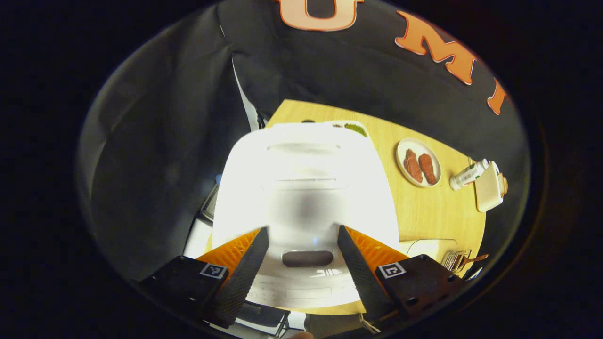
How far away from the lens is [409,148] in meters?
0.437

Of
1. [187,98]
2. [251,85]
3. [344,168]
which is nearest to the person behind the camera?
[344,168]

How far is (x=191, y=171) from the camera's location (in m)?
0.601

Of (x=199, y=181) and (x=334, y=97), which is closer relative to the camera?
(x=334, y=97)

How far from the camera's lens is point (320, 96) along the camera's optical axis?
60.4cm

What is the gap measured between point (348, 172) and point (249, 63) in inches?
28.43

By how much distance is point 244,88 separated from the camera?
26.57 inches

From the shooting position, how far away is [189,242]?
68.1 cm

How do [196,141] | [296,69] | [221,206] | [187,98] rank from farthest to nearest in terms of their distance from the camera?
[196,141]
[296,69]
[187,98]
[221,206]

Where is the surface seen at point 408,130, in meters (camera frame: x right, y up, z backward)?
(0.467, 0.210, -0.521)

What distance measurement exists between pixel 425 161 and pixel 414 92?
0.312 m

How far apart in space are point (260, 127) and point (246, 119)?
14.0cm

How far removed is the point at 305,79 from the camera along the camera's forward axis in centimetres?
53.5

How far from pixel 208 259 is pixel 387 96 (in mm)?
708

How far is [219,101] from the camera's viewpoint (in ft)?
1.992

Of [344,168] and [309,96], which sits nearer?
[344,168]

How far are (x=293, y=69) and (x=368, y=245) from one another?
2.265ft

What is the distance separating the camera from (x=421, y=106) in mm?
424

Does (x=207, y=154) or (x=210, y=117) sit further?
(x=207, y=154)

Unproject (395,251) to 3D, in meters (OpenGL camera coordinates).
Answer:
(0.074, -0.072, -0.088)

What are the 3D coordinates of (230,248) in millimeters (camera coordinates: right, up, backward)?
(-58, -70, -97)

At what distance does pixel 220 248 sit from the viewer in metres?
0.094

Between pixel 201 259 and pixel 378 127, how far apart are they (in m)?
0.633
